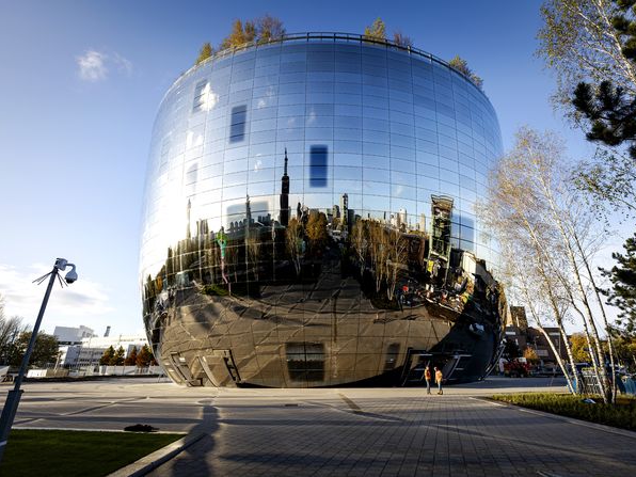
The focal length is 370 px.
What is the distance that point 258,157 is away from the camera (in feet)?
96.1

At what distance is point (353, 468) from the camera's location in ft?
21.4

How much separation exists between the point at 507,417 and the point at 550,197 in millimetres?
10856

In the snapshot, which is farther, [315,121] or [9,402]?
[315,121]

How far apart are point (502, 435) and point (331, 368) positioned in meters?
18.3

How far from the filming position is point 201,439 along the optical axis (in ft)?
30.5

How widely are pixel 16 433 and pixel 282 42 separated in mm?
33439

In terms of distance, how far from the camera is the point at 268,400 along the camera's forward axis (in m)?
19.4

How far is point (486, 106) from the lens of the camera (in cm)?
3782

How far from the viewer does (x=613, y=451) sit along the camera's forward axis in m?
7.83

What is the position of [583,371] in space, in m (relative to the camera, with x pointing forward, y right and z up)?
(21.60, 16.01, -8.05)

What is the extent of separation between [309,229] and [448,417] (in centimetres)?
1629

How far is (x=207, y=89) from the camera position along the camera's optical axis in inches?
1345

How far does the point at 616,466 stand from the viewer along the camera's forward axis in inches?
261

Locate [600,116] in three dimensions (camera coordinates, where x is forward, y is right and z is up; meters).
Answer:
(8.46, 6.69, 2.89)

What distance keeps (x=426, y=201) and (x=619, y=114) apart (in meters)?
20.0

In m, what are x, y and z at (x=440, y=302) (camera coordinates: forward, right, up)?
(26.94, 9.06, -4.73)

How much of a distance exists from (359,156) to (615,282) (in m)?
18.5

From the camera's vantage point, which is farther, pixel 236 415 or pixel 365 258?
pixel 365 258

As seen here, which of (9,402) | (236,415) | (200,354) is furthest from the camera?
(200,354)

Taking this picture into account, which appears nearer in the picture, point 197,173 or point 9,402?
point 9,402

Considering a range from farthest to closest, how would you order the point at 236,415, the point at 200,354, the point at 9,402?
1. the point at 200,354
2. the point at 236,415
3. the point at 9,402

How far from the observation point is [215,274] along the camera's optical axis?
2812 cm
